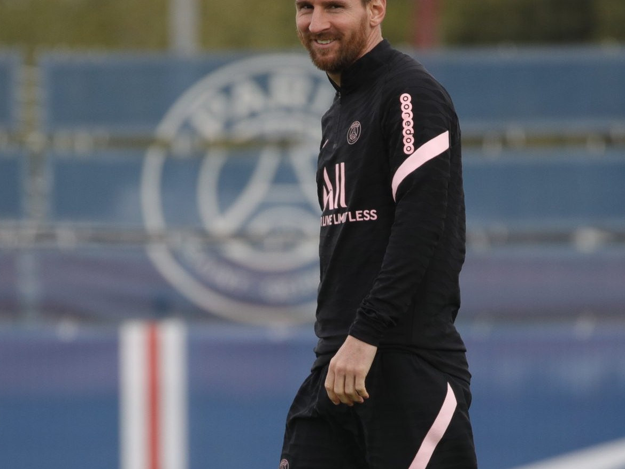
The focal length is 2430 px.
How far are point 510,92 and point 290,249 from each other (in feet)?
4.90

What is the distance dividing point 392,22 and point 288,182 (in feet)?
142

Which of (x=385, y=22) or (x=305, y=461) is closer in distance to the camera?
(x=305, y=461)

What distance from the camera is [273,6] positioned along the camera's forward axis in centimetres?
5395

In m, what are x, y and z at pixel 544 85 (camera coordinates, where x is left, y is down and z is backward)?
(-1.28, -0.82, -13.37)

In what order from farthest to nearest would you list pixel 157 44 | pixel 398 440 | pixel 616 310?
pixel 157 44, pixel 616 310, pixel 398 440

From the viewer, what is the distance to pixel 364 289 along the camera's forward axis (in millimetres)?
6594

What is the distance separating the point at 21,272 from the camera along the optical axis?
13279 mm

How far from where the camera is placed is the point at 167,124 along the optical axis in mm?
13663

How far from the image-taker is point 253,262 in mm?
13428

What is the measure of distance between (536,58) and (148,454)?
3.10 m

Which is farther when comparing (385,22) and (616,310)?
(385,22)

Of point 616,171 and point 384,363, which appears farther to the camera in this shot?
point 616,171

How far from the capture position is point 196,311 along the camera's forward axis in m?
13.5

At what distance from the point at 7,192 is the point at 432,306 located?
7179 millimetres

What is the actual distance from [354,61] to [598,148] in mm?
6736

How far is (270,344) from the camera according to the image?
12609 millimetres

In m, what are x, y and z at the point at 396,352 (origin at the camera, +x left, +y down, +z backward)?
(-0.23, 0.32, -6.53)

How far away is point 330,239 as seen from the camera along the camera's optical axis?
674 centimetres

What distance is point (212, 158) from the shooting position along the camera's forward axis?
13.6 meters

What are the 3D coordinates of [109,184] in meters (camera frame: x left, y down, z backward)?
(1.13, -0.28, -13.54)

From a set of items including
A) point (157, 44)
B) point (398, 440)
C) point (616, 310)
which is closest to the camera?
point (398, 440)

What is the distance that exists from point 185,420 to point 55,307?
4.23 feet
